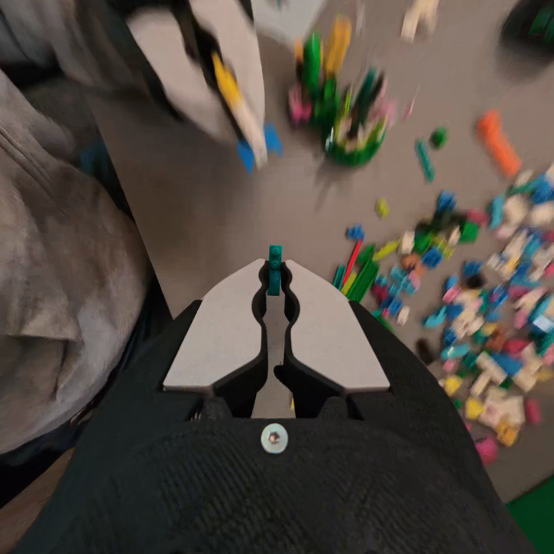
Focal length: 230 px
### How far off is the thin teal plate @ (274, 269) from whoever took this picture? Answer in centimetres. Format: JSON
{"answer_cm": 13.8}

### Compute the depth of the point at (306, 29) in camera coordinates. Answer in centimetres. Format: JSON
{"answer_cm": 26.6}

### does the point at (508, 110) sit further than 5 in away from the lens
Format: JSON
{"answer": true}

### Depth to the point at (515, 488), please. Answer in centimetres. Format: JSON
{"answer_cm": 23.5}

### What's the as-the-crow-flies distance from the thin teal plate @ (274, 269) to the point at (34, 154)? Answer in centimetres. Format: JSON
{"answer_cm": 21.3}

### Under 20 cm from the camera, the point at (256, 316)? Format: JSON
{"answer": true}

